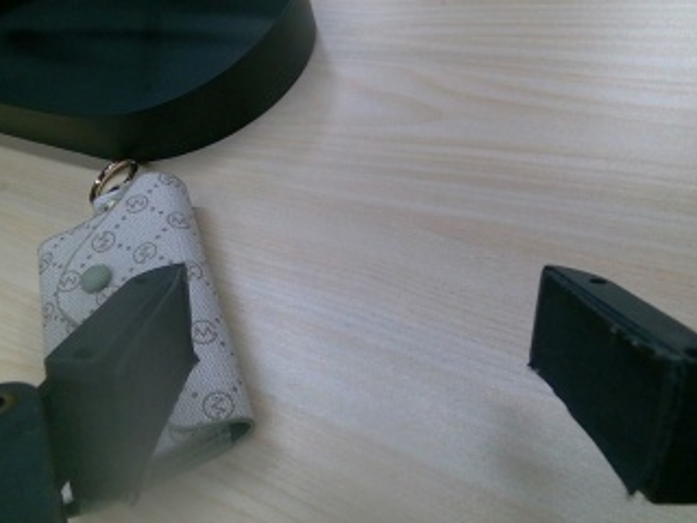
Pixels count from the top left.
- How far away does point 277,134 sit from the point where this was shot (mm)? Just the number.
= 214
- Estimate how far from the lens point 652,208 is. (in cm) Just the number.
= 16.1
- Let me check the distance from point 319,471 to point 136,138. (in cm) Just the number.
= 16.2
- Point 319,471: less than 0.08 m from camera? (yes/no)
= No
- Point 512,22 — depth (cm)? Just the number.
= 22.1
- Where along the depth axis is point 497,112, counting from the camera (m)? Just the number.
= 0.196
